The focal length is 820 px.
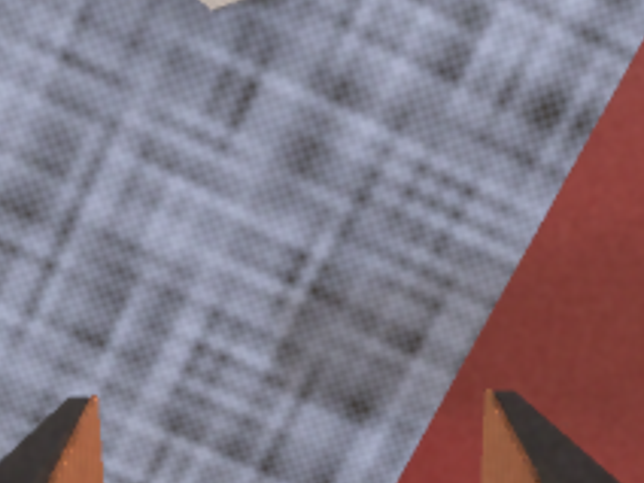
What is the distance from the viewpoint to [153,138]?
146mm

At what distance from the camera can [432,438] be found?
165 mm

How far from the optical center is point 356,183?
150 mm

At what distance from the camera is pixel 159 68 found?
14.3 centimetres

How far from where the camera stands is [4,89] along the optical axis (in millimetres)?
142

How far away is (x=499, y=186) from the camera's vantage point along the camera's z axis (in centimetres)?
15.1

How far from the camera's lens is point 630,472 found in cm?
16.9
